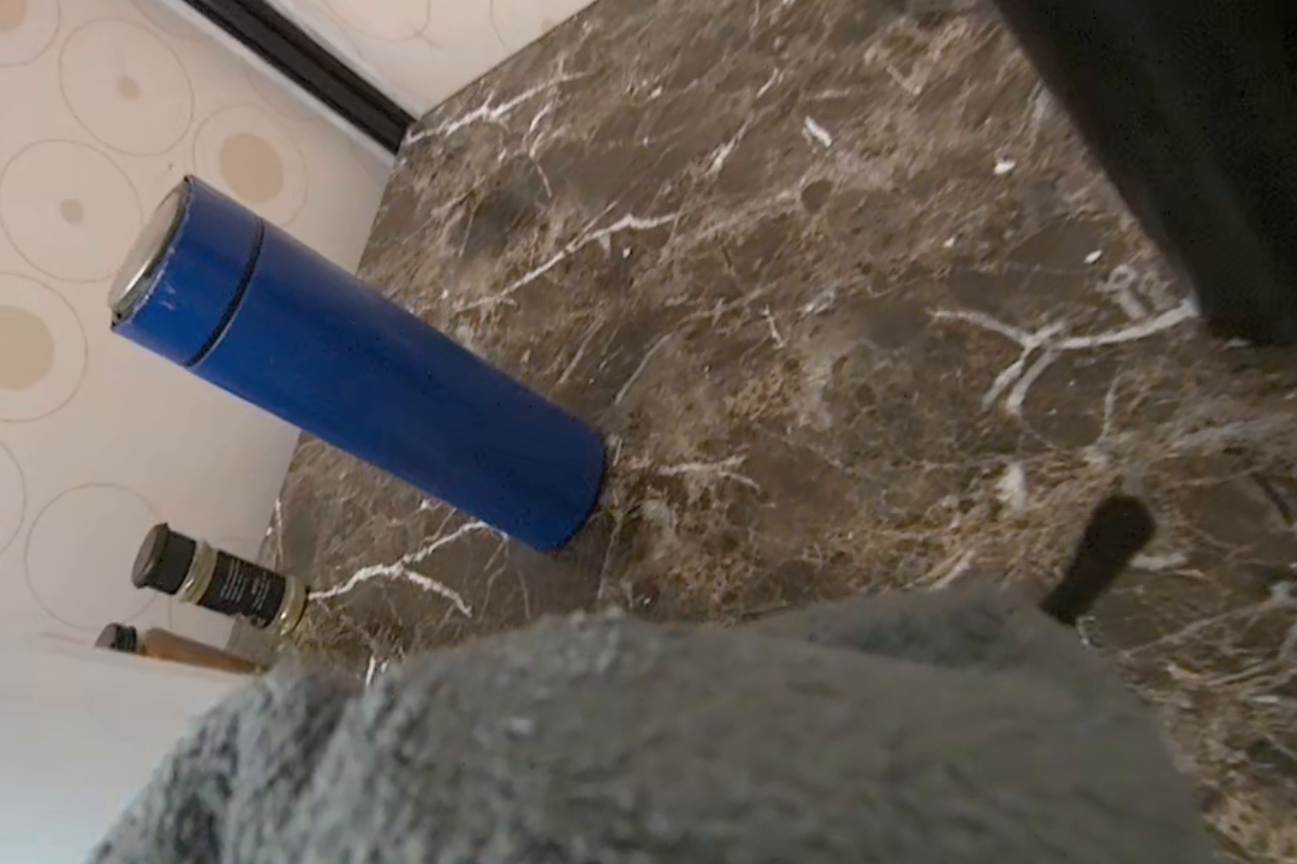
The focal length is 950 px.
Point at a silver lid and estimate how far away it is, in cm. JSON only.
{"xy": [154, 243], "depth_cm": 34.8}
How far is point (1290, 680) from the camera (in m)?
0.231
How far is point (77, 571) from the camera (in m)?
0.719
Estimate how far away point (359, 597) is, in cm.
59.5
